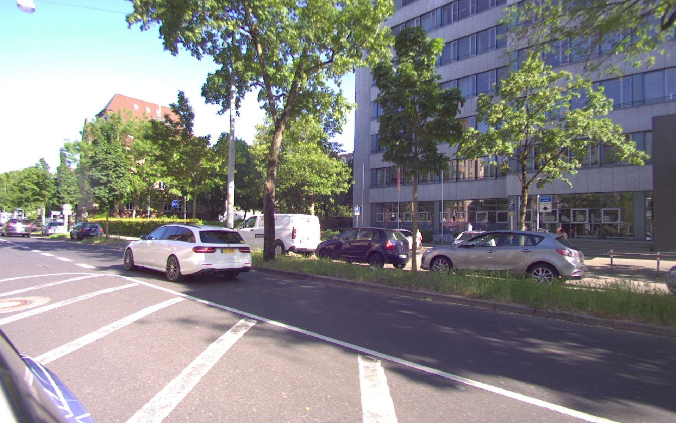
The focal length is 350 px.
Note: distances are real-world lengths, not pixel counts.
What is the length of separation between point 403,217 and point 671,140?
69.3ft

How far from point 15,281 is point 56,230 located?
111 ft

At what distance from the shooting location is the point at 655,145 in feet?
64.2

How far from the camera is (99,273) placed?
9.95m

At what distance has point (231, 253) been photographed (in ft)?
26.5

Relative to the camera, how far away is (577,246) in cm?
885

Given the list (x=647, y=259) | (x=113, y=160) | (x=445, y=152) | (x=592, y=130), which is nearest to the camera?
(x=445, y=152)

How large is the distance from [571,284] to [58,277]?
477 inches

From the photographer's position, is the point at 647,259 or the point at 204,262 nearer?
the point at 204,262

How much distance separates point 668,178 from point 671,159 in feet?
3.29

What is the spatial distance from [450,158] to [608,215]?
77.8 ft

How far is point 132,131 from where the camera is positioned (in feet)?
139

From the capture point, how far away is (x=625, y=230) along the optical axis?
23.1 m

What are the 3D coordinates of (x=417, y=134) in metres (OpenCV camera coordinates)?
(2.32, -2.03, 9.64)

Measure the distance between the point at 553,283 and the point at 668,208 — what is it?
1694 centimetres

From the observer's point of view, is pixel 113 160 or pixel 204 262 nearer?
pixel 204 262

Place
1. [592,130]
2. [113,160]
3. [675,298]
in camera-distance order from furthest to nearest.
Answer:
[113,160] → [592,130] → [675,298]

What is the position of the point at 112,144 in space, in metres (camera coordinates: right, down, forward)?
(-15.97, -4.62, 25.42)

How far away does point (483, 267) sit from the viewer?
9.63m

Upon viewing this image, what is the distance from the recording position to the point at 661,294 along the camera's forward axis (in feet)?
21.6

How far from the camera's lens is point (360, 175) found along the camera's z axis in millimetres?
40875

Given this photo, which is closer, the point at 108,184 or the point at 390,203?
the point at 108,184

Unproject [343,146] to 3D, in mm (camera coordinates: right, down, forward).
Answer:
(1136, -6819, 38375)
